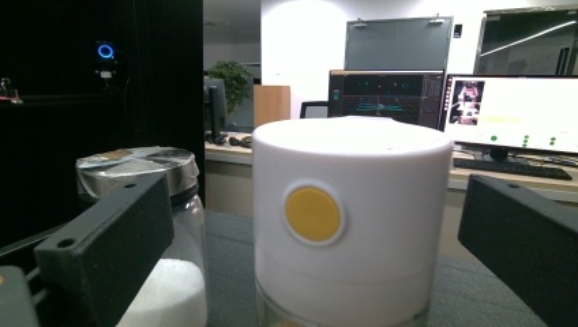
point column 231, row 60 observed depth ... 4.4 m.
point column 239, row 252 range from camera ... 0.8 m.
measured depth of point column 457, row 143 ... 1.5 m.
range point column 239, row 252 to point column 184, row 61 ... 1.0 m.
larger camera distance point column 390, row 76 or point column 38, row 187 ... Point column 390, row 76.
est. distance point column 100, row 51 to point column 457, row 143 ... 1.7 m.
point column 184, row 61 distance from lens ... 1.4 m.
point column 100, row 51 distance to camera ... 1.2 m.
